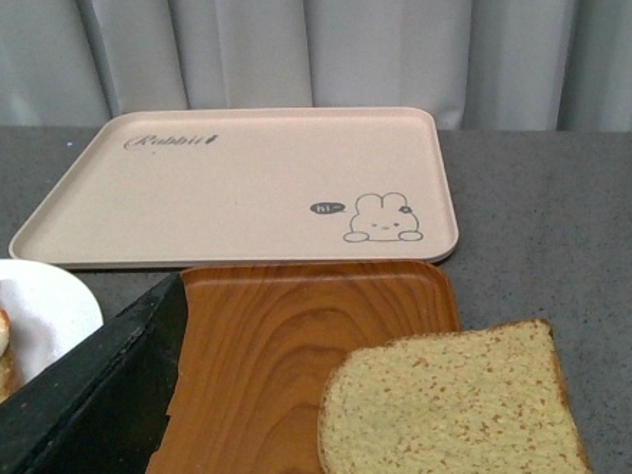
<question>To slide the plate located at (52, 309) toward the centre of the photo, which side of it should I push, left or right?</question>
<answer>left</answer>
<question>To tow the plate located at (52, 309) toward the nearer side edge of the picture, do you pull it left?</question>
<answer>yes</answer>
